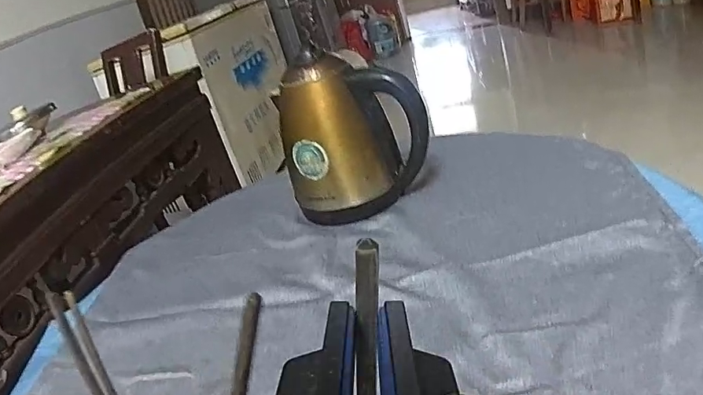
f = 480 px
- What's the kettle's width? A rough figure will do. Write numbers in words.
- Nineteen centimetres.
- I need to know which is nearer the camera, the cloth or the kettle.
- The cloth.
